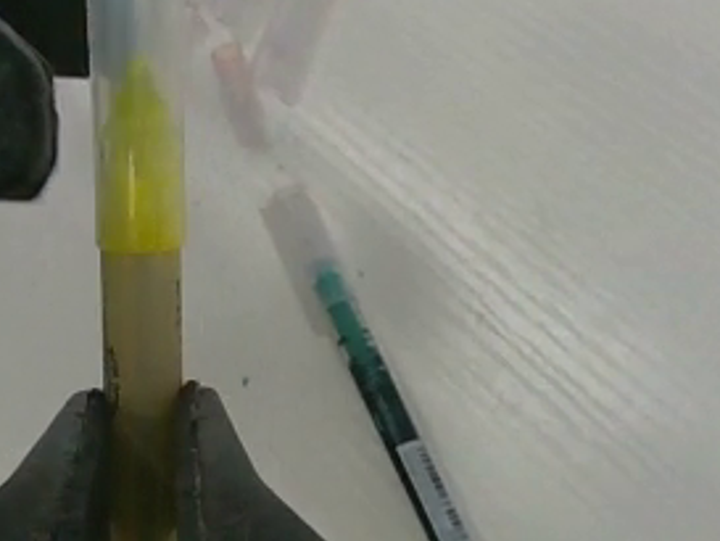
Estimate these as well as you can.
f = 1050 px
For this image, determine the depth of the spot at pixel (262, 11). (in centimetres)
Estimated at 33.4 centimeters.

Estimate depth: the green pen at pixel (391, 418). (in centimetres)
I'd estimate 28.0 centimeters.

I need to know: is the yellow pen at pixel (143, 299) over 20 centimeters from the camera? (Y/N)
N.

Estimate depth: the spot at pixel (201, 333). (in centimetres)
30.7 centimeters.

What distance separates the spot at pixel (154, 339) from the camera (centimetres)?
The depth is 13.8 centimeters.

